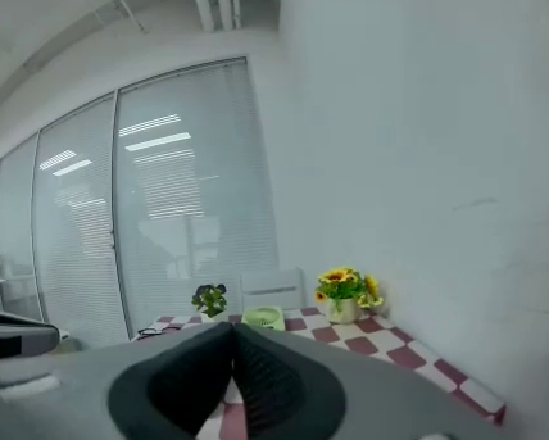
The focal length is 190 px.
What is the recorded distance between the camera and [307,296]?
3.586ft

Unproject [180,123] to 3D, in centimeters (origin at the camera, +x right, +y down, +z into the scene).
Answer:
(-60.7, -66.1, 112.8)

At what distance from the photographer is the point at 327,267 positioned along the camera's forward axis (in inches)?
39.06

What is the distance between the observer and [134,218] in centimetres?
104.9

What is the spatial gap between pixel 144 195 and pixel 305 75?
1210mm

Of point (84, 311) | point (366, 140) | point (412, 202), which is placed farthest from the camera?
point (84, 311)

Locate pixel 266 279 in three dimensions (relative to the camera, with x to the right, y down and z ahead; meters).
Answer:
(-0.041, 0.330, 1.059)

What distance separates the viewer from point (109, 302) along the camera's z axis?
0.981 metres

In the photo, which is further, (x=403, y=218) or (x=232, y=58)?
(x=232, y=58)

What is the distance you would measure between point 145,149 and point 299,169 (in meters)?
1.025

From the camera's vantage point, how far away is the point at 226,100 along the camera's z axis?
3.853 ft

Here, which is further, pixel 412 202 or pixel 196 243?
pixel 196 243

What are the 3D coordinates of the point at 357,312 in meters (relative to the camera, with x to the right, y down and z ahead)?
(0.257, 0.271, 0.545)

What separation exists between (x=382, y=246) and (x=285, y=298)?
0.672m

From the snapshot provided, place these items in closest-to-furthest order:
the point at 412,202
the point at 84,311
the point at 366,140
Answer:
the point at 412,202, the point at 366,140, the point at 84,311

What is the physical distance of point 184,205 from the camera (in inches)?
42.83

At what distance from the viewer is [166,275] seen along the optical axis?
3.434 feet

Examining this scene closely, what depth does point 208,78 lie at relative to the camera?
1.179 meters

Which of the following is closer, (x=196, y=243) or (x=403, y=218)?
(x=403, y=218)

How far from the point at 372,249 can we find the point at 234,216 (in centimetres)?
75.7

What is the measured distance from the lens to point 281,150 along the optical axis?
1.152 metres

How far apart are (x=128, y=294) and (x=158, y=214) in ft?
1.956

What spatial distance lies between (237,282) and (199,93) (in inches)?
51.53
